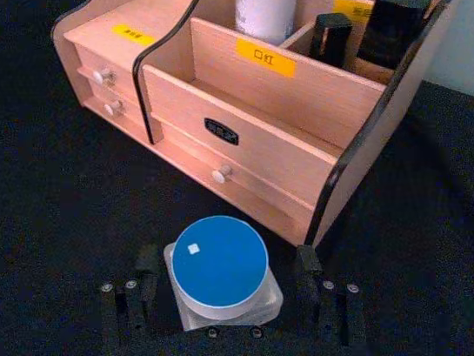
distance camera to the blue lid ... 0.19 m.
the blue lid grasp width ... 0.05 m.
